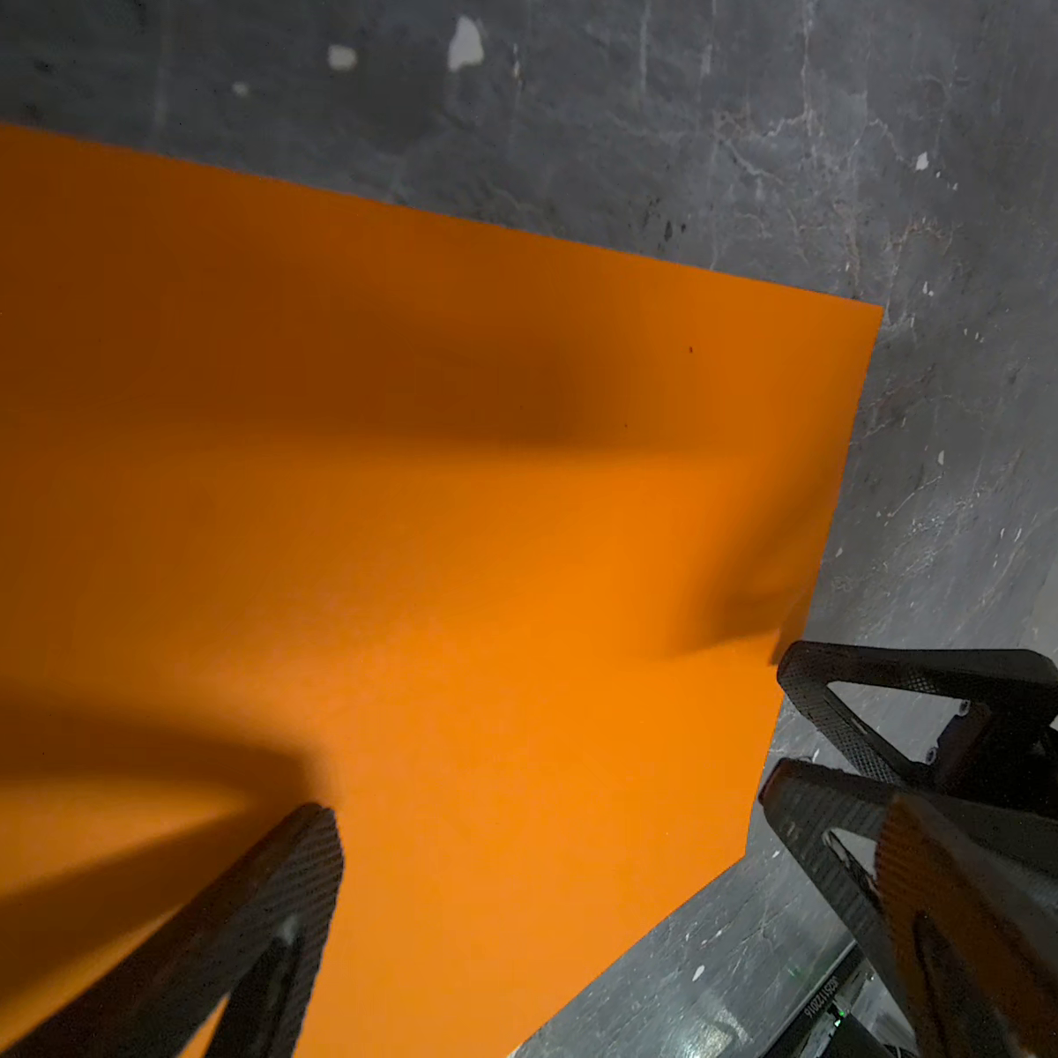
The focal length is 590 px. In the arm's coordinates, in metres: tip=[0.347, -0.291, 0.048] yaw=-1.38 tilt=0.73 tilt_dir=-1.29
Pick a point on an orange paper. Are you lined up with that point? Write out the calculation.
Orange paper: at (344, 501)
Spot straight below the gripper: (487, 720)
Error right in the picture ≈ -0.020 m
Error up in the picture ≈ 0.051 m
Picture right, in the arm's axes = (cos(yaw), sin(yaw)) = (cos(-1.38), sin(-1.38)) = (0.190, -0.982)
Picture up, in the arm's axes = (-sin(yaw), cos(yaw)) = (0.982, 0.190)
Move = error right × picture right + error up × picture up = -0.020 × (0.190, -0.982) + 0.051 × (0.982, 0.190) = (0.046, 0.029) m
New position = tip + move = (0.347, -0.291) + (0.046, 0.029) = (0.393, -0.262) m
Distance to move = √(0.046² + 0.029²) = 0.054 m
Lined up (within 0.02 m)? 0.054 ≥ 0.02, so no
